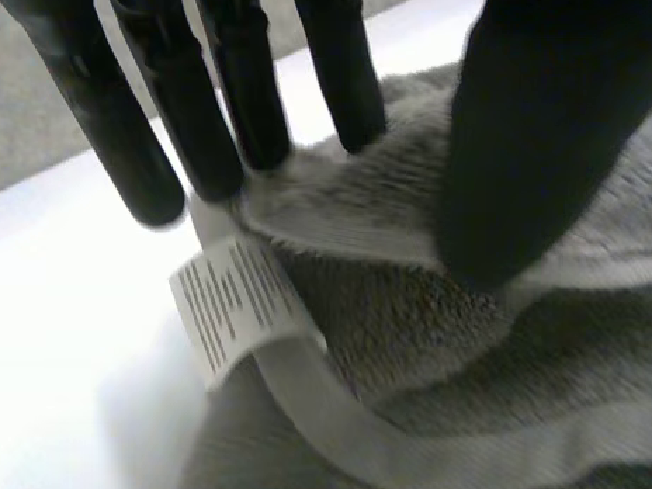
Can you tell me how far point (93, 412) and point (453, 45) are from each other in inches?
17.15

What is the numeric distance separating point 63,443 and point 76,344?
6.4 centimetres

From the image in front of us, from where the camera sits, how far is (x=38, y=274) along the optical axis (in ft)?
1.254

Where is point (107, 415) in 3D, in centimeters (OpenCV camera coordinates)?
(-10.5, 8.2, 26.2)

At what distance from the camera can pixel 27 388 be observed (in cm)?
28.8

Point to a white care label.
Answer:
[235, 298]

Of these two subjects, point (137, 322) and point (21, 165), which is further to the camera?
point (21, 165)

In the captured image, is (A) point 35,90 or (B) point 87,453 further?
(A) point 35,90

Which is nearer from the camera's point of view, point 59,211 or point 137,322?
point 137,322

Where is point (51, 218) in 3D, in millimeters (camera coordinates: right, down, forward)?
(-232, -22, 460)

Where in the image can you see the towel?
(541, 363)

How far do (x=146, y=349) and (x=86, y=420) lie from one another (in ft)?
0.151

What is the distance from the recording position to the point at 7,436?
0.265 metres

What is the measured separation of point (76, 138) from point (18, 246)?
208 mm

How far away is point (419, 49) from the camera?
0.543 m

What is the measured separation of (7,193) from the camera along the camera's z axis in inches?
22.14

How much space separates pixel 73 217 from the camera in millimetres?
448

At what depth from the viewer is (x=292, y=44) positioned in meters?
0.702

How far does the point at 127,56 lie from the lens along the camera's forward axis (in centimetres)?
59.9
